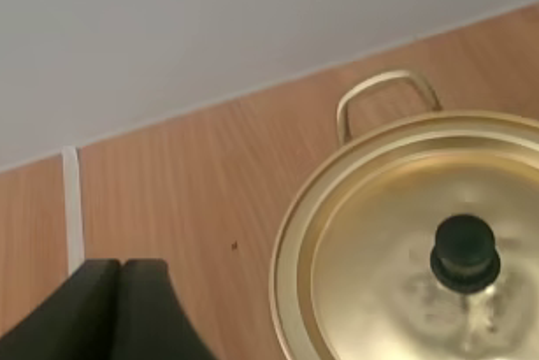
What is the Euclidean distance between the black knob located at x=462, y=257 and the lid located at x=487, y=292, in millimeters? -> 25 mm.
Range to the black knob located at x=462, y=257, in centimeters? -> 27.4 cm.
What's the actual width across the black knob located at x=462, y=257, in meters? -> 0.026 m.
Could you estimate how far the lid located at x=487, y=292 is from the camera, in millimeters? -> 285 mm.
